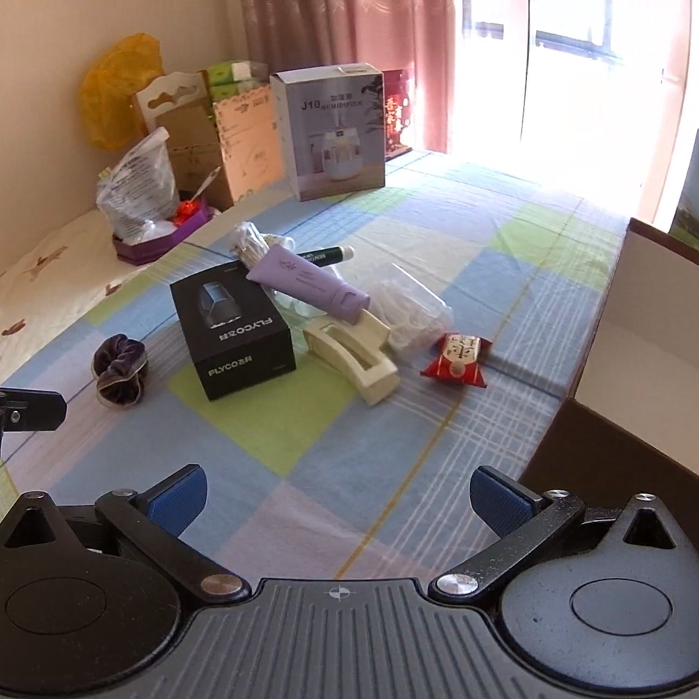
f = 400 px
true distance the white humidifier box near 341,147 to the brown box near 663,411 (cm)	46.6
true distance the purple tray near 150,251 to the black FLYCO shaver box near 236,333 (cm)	82.0
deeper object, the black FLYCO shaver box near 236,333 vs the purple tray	purple tray
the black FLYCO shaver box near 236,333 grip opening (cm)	7.2
